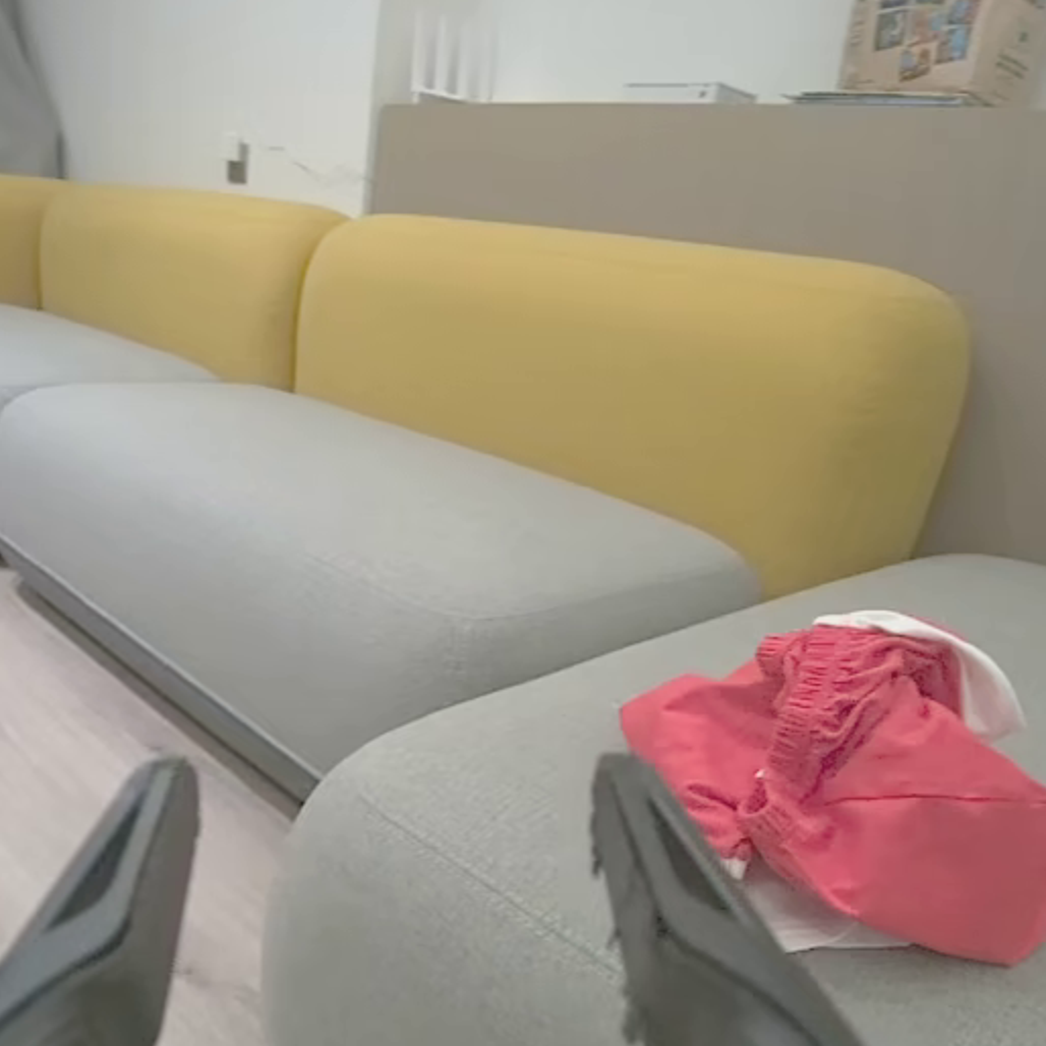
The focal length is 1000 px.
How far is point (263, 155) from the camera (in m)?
2.36
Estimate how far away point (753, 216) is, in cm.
149.6
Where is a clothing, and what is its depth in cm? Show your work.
Position in the image: (821, 756)
Opposite edges: (808, 893), (924, 635)
Size in pixels = √((924 − 808)² + (893 − 635)²) = 283 px
True size ≈ 13.9 cm
Distance from the camera = focal length × true size / size in pixels = 1000 × 13.9 / 283 = 49.1 cm
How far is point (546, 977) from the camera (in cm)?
50.7
